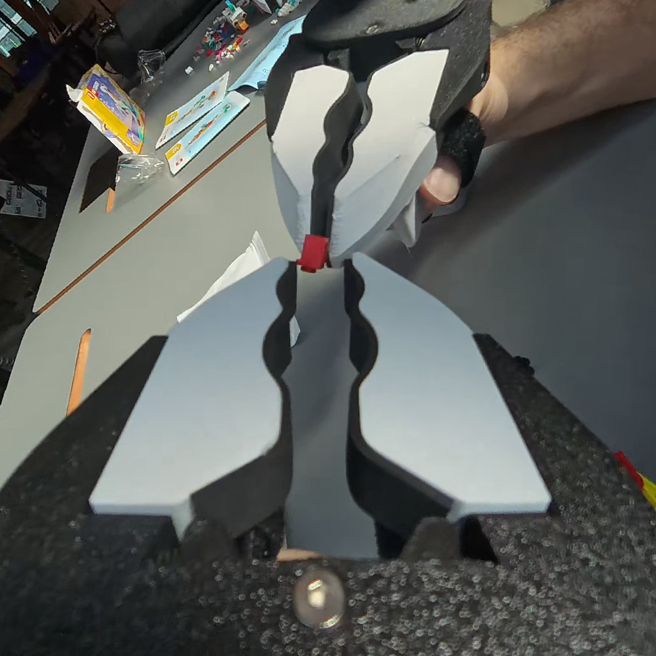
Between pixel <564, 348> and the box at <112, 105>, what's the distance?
Looks like 98.4 centimetres.
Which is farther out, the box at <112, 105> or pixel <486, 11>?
I think the box at <112, 105>.
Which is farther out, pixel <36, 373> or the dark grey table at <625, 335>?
Pixel <36, 373> is further.
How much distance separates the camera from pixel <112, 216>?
Somewhere near 78.0 centimetres.
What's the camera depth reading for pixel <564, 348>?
Approximately 23.9 centimetres.
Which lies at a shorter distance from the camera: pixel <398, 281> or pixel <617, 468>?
I'd say pixel <617, 468>.
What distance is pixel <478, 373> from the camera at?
Maybe 8.6 centimetres.
